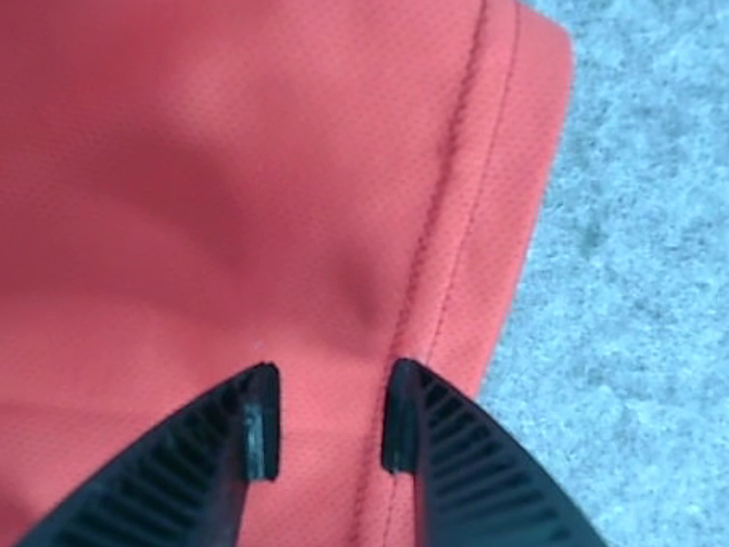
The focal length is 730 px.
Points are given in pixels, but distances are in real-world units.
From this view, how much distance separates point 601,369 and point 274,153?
0.083m

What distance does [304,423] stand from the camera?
0.151 meters

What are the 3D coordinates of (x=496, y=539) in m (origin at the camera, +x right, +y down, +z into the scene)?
(0.015, 0.031, 0.086)

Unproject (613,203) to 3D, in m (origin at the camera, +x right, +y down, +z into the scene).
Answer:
(0.052, -0.015, 0.153)

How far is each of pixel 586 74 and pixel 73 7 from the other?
0.330 ft

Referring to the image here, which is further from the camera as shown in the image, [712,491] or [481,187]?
[712,491]

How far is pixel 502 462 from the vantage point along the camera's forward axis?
0.099 m

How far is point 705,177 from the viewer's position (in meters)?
0.152

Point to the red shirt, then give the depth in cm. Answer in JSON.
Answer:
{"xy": [134, 113], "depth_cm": 13.6}

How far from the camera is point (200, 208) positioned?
14.0cm

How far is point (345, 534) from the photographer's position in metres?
0.153

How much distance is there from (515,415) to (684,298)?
43 mm

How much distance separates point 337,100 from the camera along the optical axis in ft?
0.437

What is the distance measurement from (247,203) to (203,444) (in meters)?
0.052

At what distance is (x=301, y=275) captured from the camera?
14.3cm

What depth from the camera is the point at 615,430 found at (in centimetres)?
16.2

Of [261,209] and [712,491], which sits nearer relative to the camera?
[261,209]
